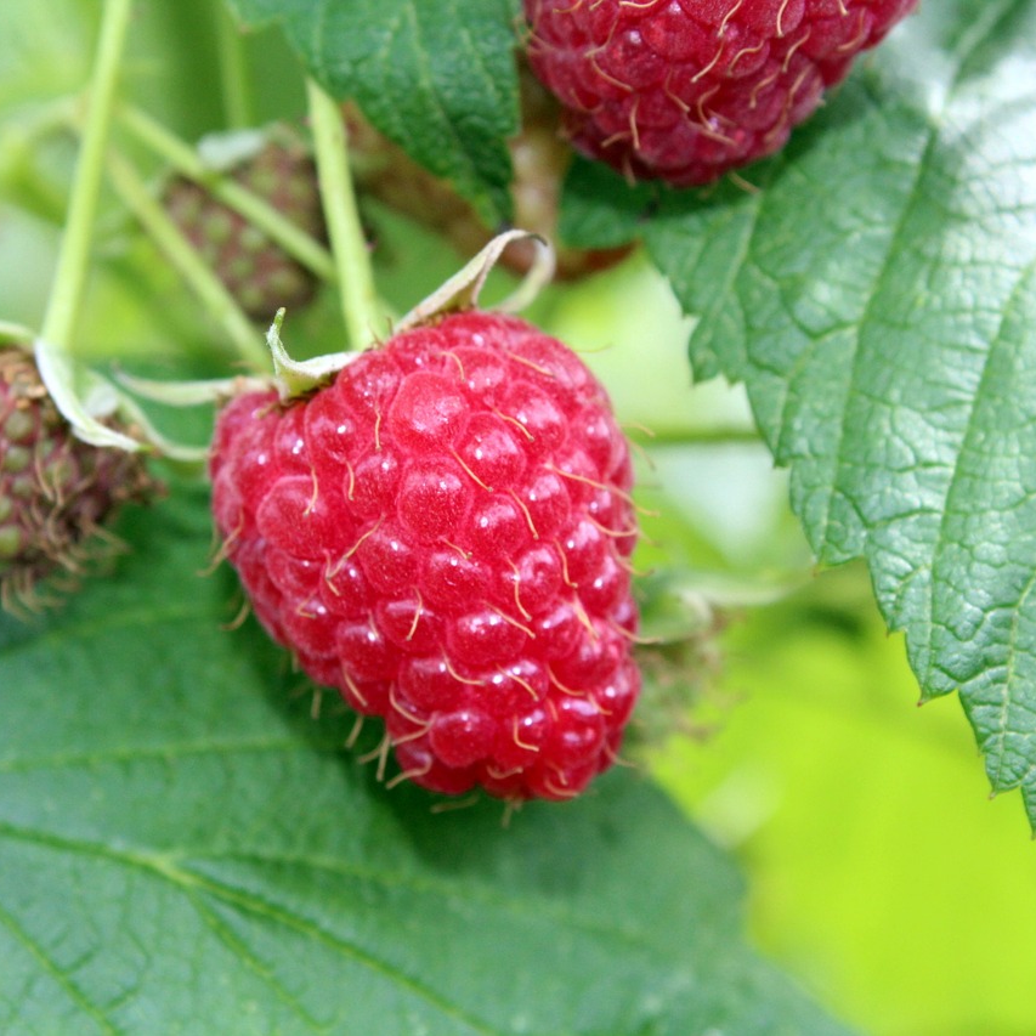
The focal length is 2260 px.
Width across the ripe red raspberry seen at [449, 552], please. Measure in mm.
19 mm.

